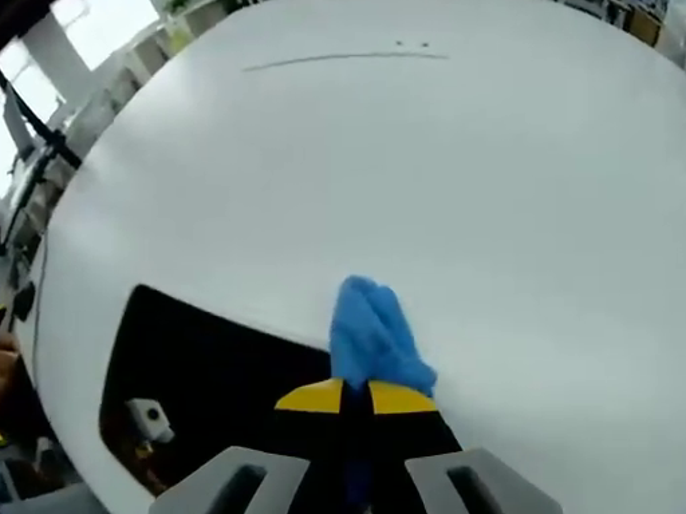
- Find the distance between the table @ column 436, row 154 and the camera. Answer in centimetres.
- Depth: 19.4cm.
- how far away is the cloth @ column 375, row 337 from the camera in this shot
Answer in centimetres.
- 11.2cm.
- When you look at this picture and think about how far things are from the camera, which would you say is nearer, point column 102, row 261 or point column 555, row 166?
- Point column 555, row 166 is in front.
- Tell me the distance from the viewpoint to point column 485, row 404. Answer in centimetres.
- It's about 12.0cm away.
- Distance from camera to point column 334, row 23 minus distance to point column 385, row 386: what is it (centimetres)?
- It's 27.1cm farther away.
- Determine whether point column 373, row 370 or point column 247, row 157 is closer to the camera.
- Should be point column 373, row 370.
